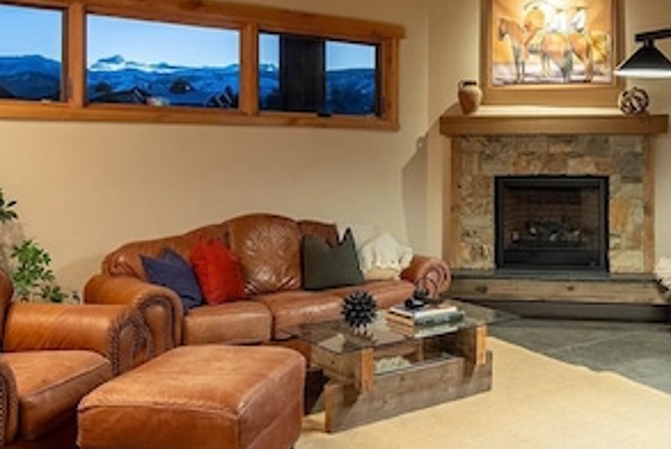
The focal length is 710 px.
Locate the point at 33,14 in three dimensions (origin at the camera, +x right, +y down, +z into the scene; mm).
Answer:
(-1890, -1352, 4930)

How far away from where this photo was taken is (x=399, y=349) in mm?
3695

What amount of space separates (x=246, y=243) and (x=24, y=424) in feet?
7.79

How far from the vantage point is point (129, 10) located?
16.8ft

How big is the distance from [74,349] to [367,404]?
4.51ft

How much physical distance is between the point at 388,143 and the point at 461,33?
1165 mm

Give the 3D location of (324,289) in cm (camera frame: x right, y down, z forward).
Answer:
(-5, 44, 496)

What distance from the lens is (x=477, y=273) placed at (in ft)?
19.1

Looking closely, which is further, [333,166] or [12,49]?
[333,166]

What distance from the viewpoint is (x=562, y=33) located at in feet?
18.9

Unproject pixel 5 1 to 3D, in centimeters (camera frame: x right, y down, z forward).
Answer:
(-201, -140, 483)

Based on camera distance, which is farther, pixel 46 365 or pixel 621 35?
pixel 621 35

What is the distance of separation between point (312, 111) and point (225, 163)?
0.85 meters

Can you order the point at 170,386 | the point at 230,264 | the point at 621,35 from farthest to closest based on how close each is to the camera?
the point at 621,35 → the point at 230,264 → the point at 170,386

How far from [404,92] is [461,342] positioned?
8.89 ft

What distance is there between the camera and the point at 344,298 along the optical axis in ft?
14.2

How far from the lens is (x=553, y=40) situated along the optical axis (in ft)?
19.0

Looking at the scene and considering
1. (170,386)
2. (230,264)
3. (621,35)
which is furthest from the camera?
(621,35)

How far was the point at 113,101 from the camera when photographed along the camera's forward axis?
5.13 m

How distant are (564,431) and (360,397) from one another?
3.35ft

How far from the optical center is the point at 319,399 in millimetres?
4131

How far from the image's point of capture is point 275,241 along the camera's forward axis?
5162 millimetres

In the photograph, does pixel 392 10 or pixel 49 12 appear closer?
pixel 49 12
